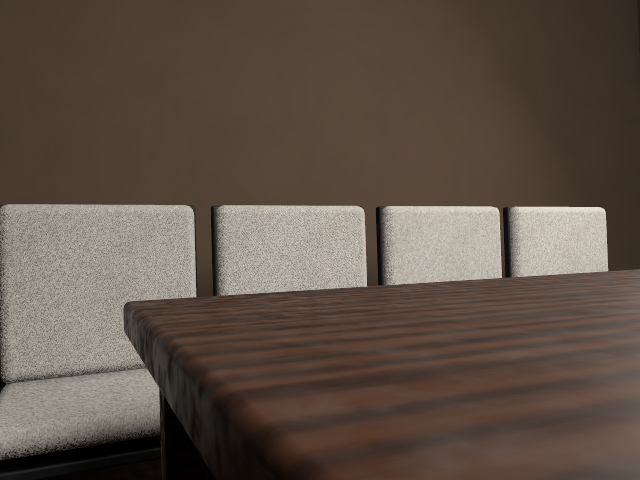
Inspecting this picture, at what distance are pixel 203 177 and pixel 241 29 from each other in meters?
0.715

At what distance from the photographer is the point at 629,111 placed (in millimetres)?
3560

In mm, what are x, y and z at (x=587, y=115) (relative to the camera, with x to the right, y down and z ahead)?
(1664, -775, 3404)

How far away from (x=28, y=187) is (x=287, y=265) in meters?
1.104

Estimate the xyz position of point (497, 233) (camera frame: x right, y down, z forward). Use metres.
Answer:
(0.734, -0.027, 2.263)

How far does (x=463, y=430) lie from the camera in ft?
0.754

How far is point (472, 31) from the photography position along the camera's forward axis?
305.9 centimetres

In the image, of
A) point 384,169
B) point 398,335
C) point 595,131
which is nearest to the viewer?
point 398,335

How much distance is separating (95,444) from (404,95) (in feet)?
7.404

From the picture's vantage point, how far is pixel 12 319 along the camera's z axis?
1548 mm

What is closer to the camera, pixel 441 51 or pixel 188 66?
pixel 188 66

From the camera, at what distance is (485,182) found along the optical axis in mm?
3064

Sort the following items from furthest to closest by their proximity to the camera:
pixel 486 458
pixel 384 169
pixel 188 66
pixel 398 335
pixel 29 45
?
1. pixel 384 169
2. pixel 188 66
3. pixel 29 45
4. pixel 398 335
5. pixel 486 458

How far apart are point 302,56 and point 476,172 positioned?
115.4cm

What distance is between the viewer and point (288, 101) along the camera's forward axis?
102.37 inches

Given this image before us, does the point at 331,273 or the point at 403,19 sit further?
the point at 403,19

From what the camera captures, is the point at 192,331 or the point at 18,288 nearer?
the point at 192,331

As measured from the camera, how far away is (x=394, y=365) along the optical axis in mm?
362

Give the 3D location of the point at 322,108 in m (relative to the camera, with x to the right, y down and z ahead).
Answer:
(0.012, -0.642, 2.671)

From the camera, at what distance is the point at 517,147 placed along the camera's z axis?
316.6 cm

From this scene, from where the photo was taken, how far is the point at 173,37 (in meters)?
2.391

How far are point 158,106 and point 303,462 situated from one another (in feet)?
7.722

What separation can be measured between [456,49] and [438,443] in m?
3.095
